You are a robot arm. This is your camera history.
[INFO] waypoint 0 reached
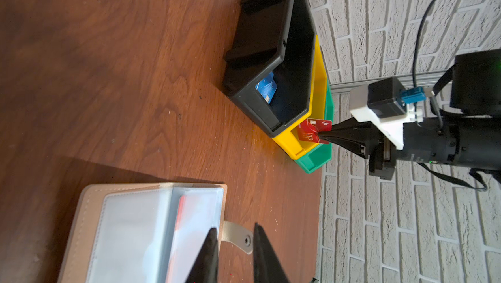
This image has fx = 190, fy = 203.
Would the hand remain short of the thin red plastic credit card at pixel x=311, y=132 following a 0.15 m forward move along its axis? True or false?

True

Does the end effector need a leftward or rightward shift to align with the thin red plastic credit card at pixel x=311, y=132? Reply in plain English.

For the thin red plastic credit card at pixel x=311, y=132, it's right.

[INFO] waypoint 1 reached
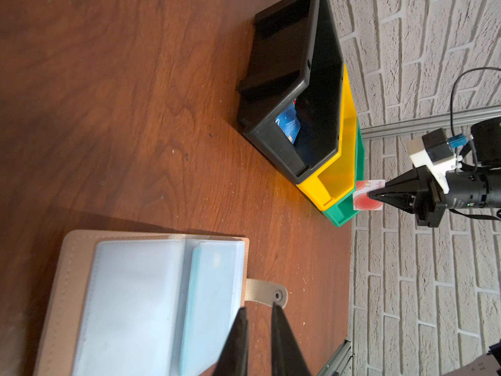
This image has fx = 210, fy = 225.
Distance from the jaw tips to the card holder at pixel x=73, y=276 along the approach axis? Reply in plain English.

Still 0.016 m.

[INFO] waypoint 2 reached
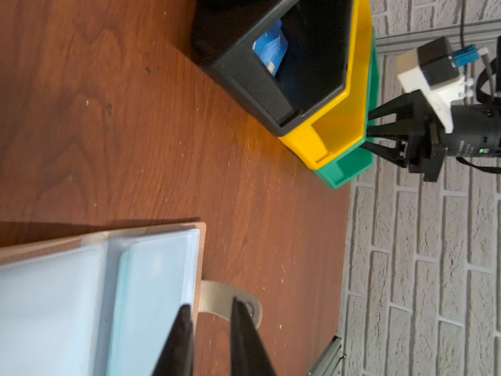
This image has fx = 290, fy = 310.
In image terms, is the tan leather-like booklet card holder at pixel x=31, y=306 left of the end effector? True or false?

True

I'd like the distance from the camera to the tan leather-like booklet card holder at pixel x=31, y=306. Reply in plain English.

It's about 0.119 m away.

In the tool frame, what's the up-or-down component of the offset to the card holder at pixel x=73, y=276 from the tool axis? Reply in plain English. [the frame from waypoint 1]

A correction of 0.003 m up.

